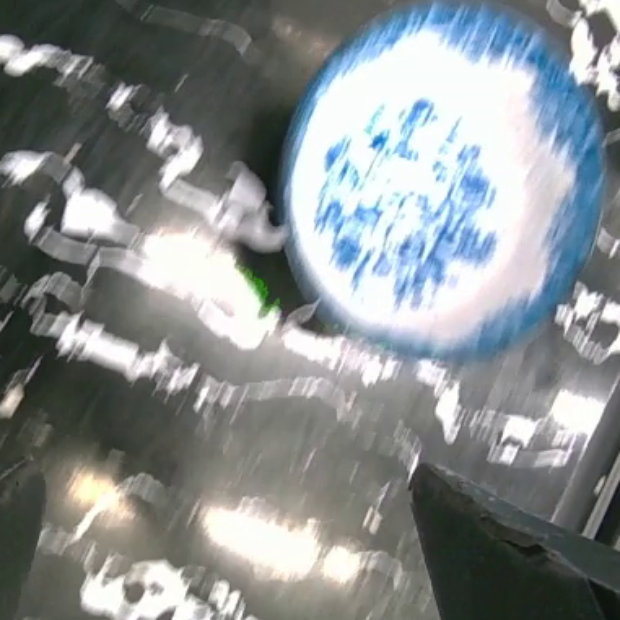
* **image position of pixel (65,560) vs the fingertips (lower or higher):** lower
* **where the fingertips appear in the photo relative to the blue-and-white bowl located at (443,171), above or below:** below
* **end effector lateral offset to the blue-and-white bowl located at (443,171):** 0.079 m to the right
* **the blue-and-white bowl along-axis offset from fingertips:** 0.136 m
